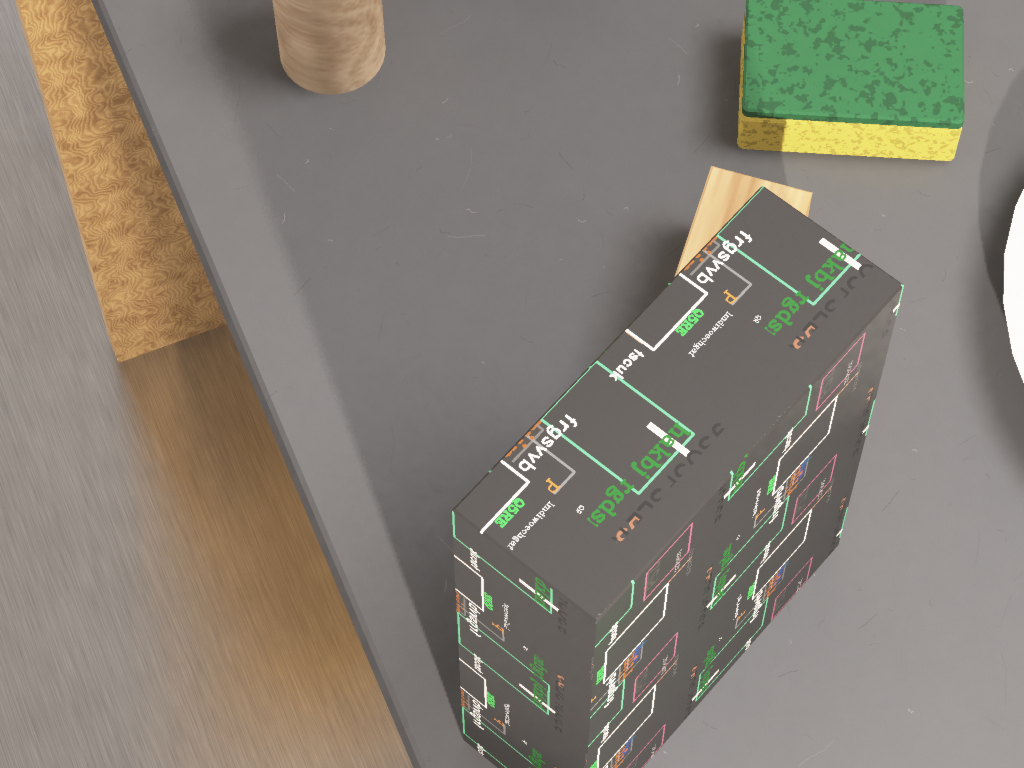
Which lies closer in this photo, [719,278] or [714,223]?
[719,278]

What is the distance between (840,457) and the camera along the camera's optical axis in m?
0.968

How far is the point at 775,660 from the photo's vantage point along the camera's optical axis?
1.044 metres

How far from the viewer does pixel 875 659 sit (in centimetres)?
104.4

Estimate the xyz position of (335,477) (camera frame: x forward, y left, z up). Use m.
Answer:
(1.080, 0.070, -0.037)

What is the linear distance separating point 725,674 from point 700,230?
17.5cm

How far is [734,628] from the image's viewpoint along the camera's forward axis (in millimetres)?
1002

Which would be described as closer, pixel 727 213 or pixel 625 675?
pixel 625 675

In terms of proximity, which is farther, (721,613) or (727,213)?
(727,213)

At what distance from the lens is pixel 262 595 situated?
6.179ft

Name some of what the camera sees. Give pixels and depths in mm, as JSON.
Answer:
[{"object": "sponge", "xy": [852, 78], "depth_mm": 1130}]

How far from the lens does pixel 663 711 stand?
0.990 meters

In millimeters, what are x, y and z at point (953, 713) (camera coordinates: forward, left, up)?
(1034, -168, -125)

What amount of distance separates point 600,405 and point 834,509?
0.183 meters

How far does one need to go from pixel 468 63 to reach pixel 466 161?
0.050m

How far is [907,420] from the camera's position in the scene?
1092mm

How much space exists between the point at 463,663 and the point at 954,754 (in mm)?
201

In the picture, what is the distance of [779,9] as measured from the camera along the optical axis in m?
1.146
